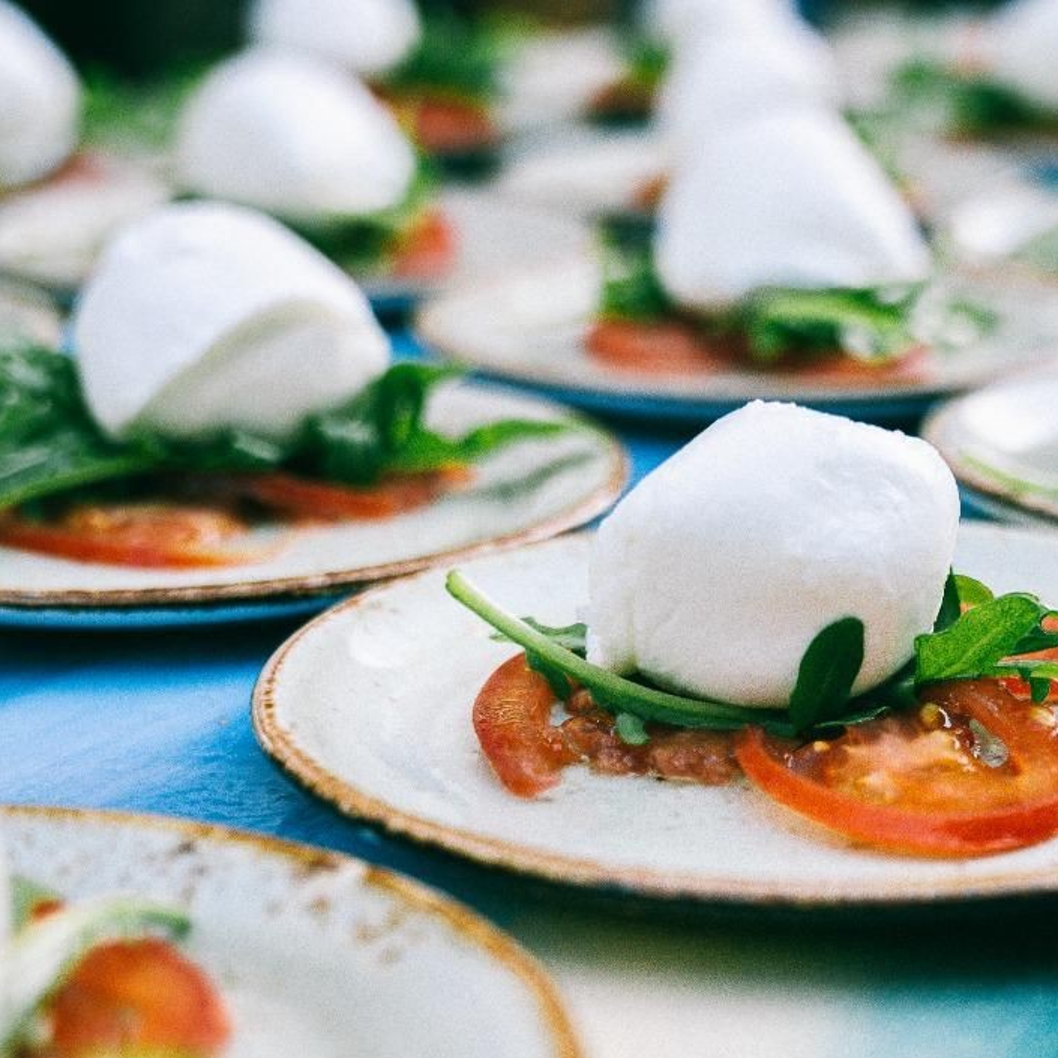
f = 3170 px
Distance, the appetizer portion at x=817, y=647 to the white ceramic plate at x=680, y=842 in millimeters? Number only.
36
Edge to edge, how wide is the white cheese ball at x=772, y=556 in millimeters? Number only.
56
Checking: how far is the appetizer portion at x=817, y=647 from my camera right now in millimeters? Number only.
448
